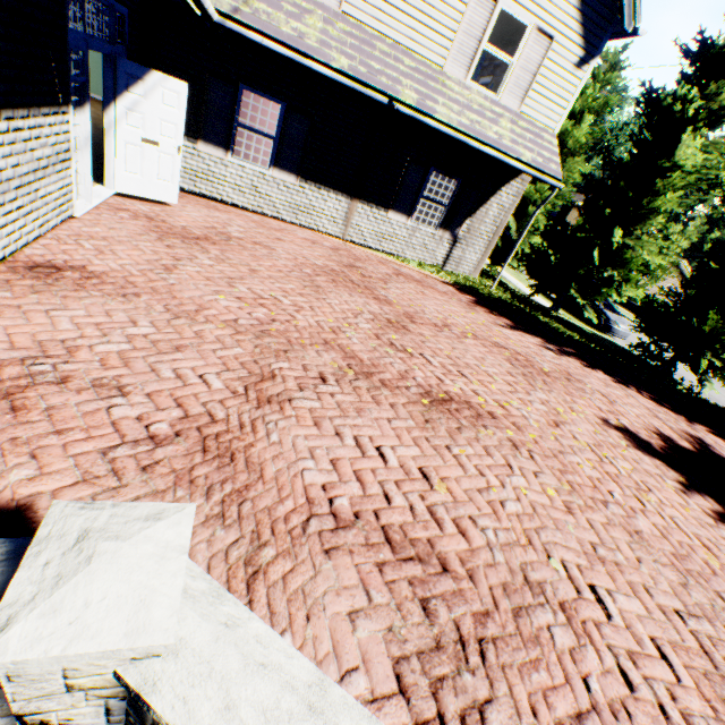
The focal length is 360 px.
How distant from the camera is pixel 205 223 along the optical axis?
25.3 feet

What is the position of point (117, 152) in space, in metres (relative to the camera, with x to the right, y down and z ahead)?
(-4.61, -3.95, 6.81)

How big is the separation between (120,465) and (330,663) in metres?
1.95

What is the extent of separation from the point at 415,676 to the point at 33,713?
173cm

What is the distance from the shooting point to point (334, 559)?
248 centimetres

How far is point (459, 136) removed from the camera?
828 cm

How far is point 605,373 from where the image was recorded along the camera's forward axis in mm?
8172

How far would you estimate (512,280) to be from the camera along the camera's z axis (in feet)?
75.6

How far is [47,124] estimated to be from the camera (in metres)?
4.52

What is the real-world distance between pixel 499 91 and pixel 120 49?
27.3ft

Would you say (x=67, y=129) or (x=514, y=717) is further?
(x=67, y=129)

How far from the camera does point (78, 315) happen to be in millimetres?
3906

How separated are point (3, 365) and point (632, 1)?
1350cm

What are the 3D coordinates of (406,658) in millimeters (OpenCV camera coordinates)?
(253, 1719, 2104)

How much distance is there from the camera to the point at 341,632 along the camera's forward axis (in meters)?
2.12

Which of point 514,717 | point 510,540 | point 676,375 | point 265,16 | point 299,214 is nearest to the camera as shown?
point 514,717

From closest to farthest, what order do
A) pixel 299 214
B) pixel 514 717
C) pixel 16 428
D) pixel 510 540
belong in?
pixel 514 717 → pixel 16 428 → pixel 510 540 → pixel 299 214

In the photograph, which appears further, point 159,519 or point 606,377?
point 606,377

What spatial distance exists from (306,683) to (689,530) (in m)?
5.11

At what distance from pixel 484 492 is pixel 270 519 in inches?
80.5

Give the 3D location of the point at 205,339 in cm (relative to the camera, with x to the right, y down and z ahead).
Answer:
(-186, -28, 429)

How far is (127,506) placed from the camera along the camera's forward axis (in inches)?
50.6

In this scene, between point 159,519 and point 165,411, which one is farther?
point 165,411
